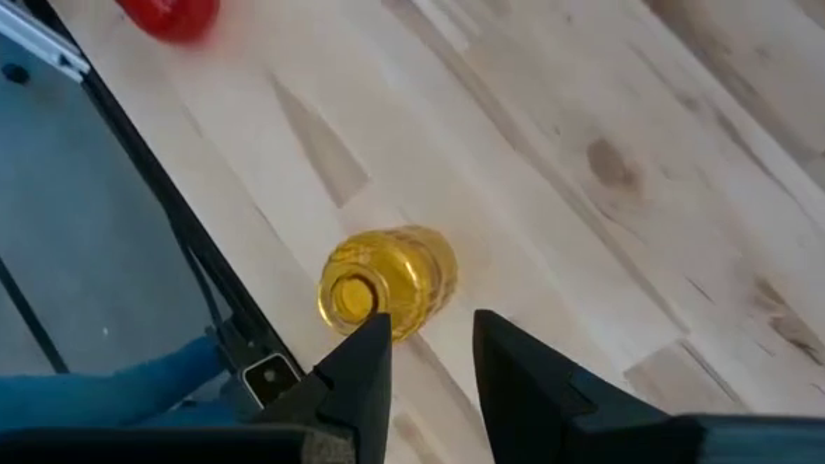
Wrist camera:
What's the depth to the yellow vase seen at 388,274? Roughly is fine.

approx. 0.22 m

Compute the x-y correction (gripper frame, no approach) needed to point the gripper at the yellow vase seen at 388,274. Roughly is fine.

0.01 m to the left / 0.03 m down

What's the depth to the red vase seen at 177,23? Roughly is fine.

approx. 0.32 m

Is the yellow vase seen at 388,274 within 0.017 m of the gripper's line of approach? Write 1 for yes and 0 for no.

0

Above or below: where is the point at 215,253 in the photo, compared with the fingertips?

above

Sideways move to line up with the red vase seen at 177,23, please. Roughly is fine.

0.16 m to the left

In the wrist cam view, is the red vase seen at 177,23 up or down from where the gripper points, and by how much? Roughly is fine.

0.10 m up

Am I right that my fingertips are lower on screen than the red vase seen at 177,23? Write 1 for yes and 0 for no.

1

